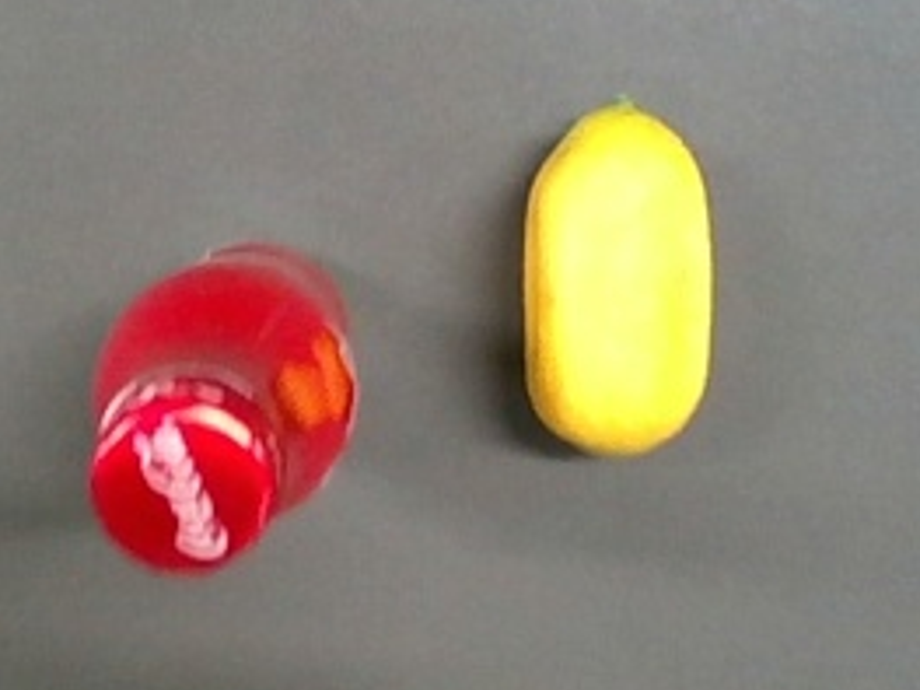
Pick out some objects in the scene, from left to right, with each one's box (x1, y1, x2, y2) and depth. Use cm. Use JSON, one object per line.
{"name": "red bottle", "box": [91, 245, 357, 571], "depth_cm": 19.5}
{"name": "yellow plastic fruit", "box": [525, 102, 714, 455], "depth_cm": 32.2}

